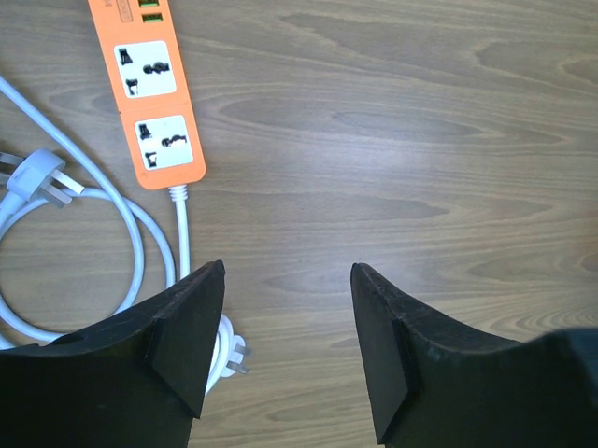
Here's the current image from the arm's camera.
Sweeping upward from the bottom border of the picture, would the orange power strip at column 154, row 93 be reached after the white plug at column 33, row 179?
Yes.
Should I tell a person facing the camera to turn to their left from the white plug at column 33, row 179 to find the orange power strip at column 154, row 93?
Yes.
Hit the orange power strip at column 154, row 93 from its left side, as seen in the image: would it move toward the picture's middle?
Yes.
Measuring in pixels up from the bottom edge of the photo, is the white plug at column 33, row 179 at a lesser height than the orange power strip at column 154, row 93?
Yes.
